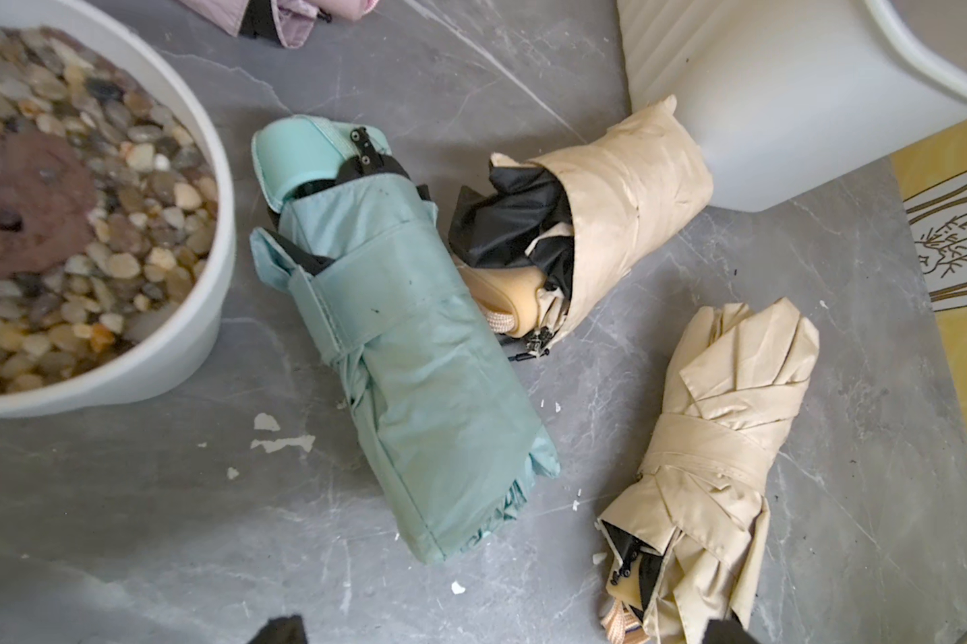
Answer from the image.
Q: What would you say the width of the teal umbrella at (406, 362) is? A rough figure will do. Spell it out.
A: Six centimetres.
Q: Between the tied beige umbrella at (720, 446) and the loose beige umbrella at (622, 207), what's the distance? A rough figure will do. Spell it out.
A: Twelve centimetres.
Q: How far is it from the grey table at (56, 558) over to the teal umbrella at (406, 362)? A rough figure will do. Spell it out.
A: Thirteen centimetres.
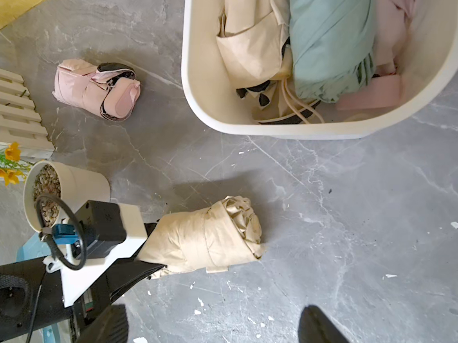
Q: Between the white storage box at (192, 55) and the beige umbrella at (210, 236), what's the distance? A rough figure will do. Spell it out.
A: Sixteen centimetres.
